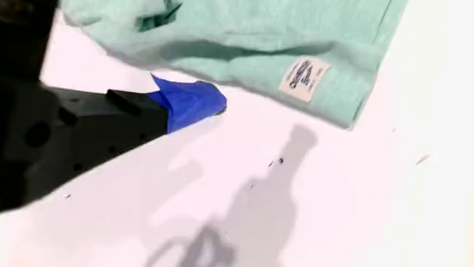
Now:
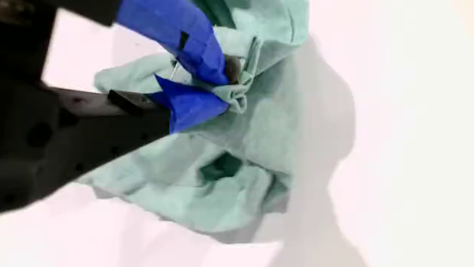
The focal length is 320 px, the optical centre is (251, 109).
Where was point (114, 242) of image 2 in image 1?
[121, 70]
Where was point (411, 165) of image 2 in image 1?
[401, 55]
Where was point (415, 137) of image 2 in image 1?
[416, 33]
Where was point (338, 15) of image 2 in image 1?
out of view
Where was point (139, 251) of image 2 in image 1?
[142, 81]
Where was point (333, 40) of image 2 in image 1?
out of view
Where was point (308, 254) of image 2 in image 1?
[286, 106]
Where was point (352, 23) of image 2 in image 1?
out of view
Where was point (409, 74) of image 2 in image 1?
out of view
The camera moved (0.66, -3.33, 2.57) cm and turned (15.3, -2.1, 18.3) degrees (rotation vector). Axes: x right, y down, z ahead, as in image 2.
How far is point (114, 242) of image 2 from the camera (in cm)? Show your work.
Match in image 1: (121, 70)
Lens distortion: too large to triangulate
Depth by eye ≈ 21.9 cm
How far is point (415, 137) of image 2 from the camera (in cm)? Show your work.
Match in image 1: (416, 33)
Lens distortion: too large to triangulate
Depth by eye ≈ 13.2 cm
